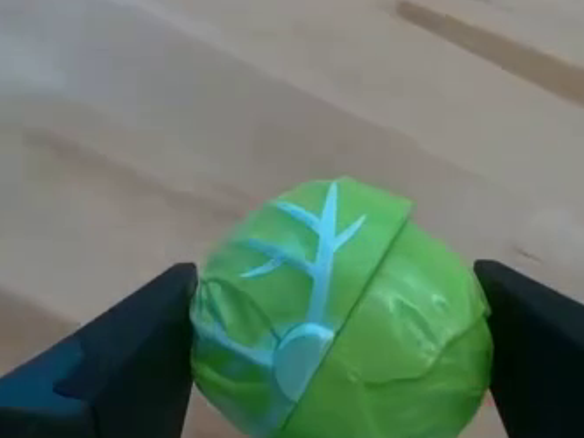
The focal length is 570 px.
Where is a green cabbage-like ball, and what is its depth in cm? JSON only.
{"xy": [341, 354], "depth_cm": 8.4}
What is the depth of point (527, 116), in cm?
25.1
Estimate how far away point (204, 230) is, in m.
0.25
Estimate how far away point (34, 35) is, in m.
0.24
